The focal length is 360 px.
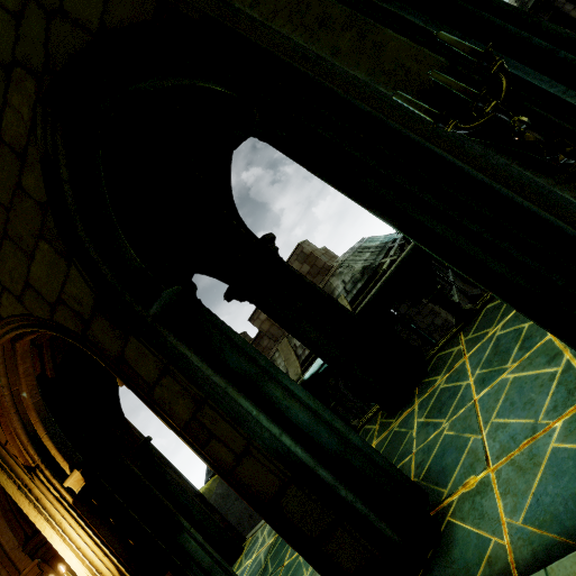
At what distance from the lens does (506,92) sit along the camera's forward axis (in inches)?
63.9

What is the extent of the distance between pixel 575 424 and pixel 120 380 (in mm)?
3701

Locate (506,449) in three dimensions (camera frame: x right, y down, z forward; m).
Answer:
(1.67, 1.23, 2.99)

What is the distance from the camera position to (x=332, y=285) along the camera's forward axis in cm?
1612

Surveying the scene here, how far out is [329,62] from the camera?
2013 millimetres

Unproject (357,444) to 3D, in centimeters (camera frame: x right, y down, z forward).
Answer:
(63, 143, 348)

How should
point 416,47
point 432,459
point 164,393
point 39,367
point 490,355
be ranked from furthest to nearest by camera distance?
point 39,367 > point 490,355 > point 432,459 > point 164,393 > point 416,47

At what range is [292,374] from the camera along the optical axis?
16.8m

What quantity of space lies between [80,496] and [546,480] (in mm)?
4923

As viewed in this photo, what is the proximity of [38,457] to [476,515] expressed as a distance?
192 inches

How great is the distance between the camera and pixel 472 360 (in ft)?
15.1

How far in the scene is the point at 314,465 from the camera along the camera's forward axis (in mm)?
2997

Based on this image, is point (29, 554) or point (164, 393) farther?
point (29, 554)

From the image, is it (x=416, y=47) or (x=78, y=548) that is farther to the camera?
(x=78, y=548)

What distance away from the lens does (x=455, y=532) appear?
2872 millimetres

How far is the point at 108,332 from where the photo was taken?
335 centimetres

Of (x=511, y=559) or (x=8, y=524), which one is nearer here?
(x=511, y=559)

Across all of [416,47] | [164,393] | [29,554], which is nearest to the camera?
[416,47]

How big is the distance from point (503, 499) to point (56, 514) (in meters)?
4.88

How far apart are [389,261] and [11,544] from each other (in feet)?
46.7

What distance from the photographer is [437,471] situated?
143 inches

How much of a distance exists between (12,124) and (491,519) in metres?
5.06

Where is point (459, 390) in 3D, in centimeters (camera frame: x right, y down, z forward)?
(195, 115, 436)
